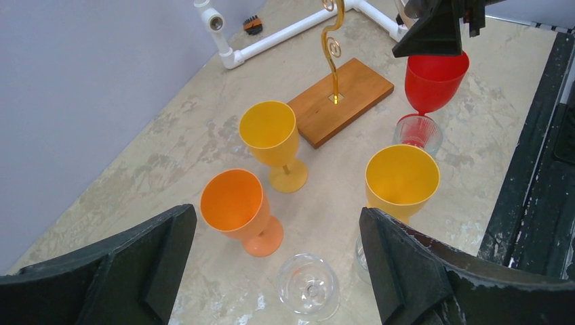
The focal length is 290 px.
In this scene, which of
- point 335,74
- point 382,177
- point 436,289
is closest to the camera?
point 436,289

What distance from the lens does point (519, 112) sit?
542mm

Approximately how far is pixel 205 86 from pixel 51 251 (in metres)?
0.463

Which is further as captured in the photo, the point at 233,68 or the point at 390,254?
the point at 233,68

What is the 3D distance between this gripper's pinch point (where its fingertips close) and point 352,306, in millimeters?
352

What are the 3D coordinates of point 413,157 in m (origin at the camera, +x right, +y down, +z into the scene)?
(0.154, -0.010, 0.368)

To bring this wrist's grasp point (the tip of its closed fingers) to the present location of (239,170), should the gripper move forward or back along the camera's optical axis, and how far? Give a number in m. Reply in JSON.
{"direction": "forward", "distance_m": 0.233}

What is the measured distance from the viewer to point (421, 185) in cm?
37.5

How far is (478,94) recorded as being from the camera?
1.887 ft

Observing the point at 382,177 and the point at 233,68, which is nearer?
the point at 382,177

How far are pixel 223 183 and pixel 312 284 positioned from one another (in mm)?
178

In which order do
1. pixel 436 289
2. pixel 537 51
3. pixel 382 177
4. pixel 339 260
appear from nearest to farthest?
pixel 436 289 < pixel 382 177 < pixel 339 260 < pixel 537 51

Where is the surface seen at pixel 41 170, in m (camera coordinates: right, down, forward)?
(-0.463, 0.011, 0.530)

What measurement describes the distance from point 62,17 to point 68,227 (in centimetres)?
38.5

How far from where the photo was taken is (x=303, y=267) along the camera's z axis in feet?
0.991

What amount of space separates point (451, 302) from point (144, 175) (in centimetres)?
64.1

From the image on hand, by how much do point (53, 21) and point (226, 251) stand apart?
469 millimetres

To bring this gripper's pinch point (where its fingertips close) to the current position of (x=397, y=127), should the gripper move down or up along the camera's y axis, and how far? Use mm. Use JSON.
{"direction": "up", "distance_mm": 96}

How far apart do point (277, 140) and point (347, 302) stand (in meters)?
0.273

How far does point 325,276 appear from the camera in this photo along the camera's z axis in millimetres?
296

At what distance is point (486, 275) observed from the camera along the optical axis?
64 mm

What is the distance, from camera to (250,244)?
49.6cm

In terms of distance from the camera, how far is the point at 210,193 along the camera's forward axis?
1.255 feet

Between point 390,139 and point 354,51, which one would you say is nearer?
point 390,139

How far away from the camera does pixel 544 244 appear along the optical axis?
1.401ft

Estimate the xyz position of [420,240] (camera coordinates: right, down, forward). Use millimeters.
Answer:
(43, 25, 96)

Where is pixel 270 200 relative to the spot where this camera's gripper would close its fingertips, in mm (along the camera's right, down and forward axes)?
(-32, 40, 386)
